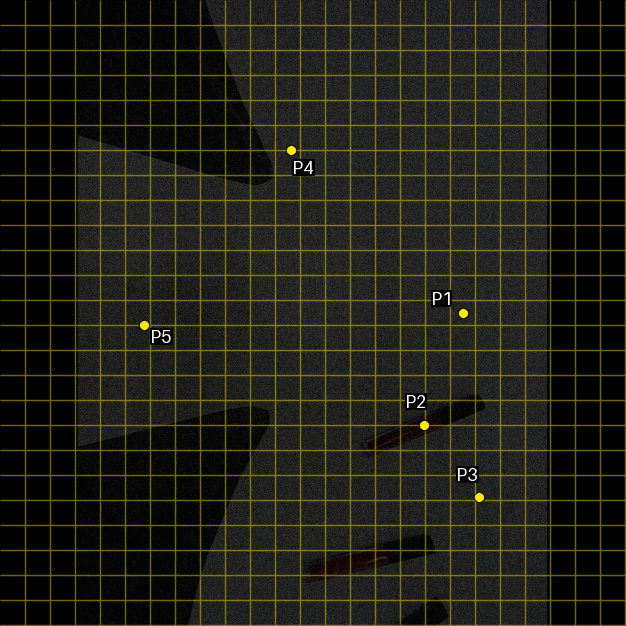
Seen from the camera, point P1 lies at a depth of 313 millimetres.
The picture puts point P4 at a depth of 304 millimetres.
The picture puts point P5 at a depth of 293 millimetres.
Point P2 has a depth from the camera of 300 millimetres.
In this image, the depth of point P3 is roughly 312 millimetres.
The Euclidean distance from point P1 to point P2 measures 97 millimetres.
